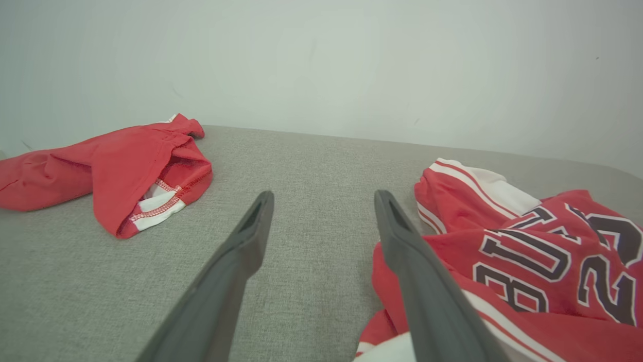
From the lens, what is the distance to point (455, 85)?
0.583 metres

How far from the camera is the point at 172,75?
56.9cm

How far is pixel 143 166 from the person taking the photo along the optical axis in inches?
10.39

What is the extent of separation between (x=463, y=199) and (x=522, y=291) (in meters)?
0.093

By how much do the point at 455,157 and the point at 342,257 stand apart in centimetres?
30.9

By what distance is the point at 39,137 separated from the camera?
0.636m

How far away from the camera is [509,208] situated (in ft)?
0.756

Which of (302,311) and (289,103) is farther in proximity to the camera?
(289,103)

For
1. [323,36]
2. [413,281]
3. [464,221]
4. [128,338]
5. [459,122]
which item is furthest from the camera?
[459,122]

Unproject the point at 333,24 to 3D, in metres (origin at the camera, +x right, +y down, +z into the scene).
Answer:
(0.025, -0.325, 0.525)

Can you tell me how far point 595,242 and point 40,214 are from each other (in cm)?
49.2

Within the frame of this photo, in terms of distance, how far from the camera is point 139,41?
0.534 metres

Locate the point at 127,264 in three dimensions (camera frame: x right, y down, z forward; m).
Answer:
(-0.160, 0.069, 0.197)

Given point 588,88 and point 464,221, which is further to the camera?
point 588,88

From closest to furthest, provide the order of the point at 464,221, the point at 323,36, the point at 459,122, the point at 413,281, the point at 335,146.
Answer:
the point at 413,281, the point at 464,221, the point at 335,146, the point at 323,36, the point at 459,122

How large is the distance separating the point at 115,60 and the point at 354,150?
584 millimetres

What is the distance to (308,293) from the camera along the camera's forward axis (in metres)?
0.191

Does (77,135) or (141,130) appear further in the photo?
(77,135)

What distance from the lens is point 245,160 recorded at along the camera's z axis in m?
0.342

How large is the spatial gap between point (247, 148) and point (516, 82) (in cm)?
62.8

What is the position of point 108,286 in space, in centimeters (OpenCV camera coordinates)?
(-16.5, 8.2, 18.2)

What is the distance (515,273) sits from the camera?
0.565 feet

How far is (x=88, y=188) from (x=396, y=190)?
348 millimetres
